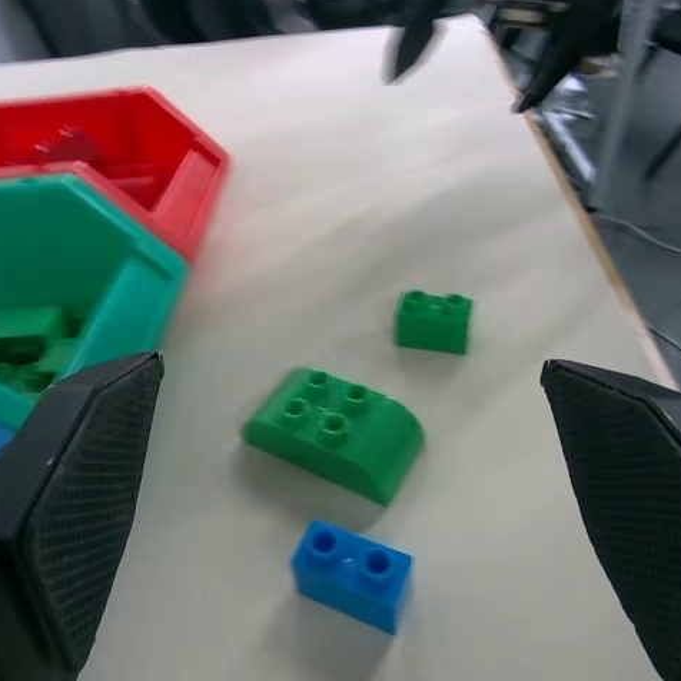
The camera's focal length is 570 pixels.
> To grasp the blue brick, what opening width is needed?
32 mm
